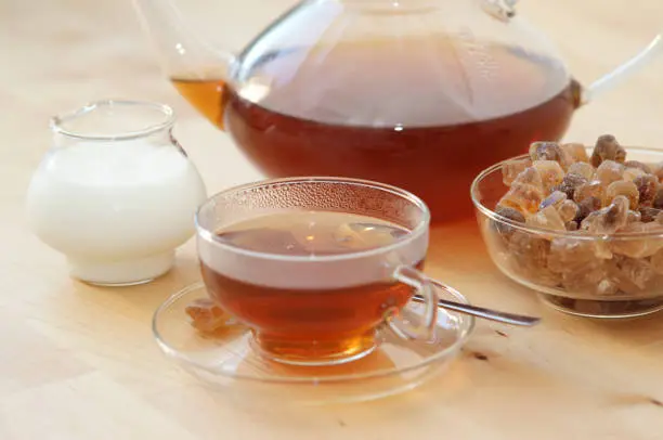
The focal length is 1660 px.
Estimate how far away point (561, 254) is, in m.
0.75
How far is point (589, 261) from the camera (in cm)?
74.5
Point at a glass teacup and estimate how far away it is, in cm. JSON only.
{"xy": [317, 264], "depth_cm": 69.0}
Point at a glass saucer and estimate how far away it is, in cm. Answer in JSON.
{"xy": [304, 380], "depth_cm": 67.6}
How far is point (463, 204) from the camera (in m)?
0.89
